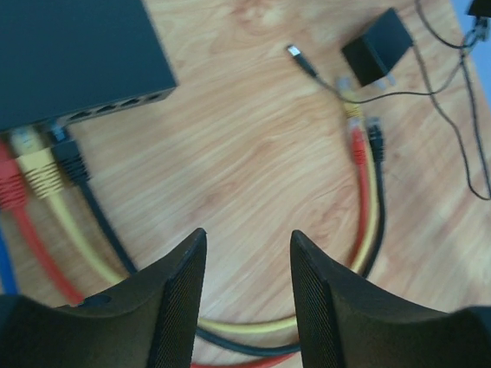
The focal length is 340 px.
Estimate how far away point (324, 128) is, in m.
0.302
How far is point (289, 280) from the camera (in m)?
0.262
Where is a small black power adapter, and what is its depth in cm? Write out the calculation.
Location: (371, 54)
Endpoints: (364, 31), (393, 66)
Span in the image = √((393 - 364)² + (66 - 31)²) = 45 px
Actual span ≈ 4.2 cm
Distance = focal length · actual span / span in the image = 340 · 4.2 / 45 = 31.7 cm
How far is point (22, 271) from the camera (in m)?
0.170
